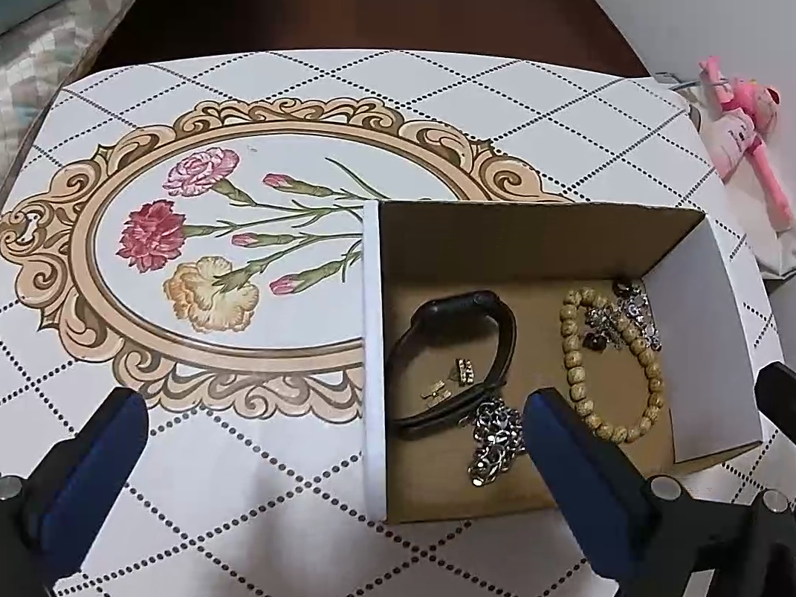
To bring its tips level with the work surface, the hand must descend 8 centimeters.
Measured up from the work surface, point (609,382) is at 0 centimeters.
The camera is 21 centimeters above the work surface.
